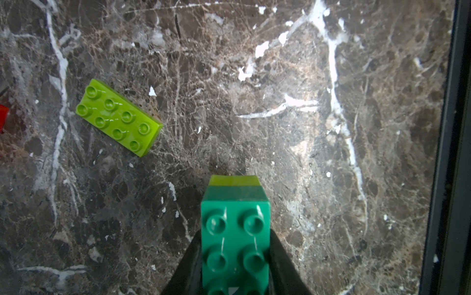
If a cloth is pulled across the picture starting from the right edge, which gets covered first: the green toy block at (235, 229) or the long lime brick at (119, 117)?
1) the long lime brick 2) the green toy block
Answer: 2) the green toy block
After exchanging the two side halves of this picture, would the left half contain the long lime brick at (119, 117)?
1) no 2) yes
Answer: 1) no
With equal real widths, which would appear wider in the image: the long lime brick at (119, 117) or the green toy block at (235, 229)?
1) the long lime brick 2) the green toy block
Answer: 2) the green toy block
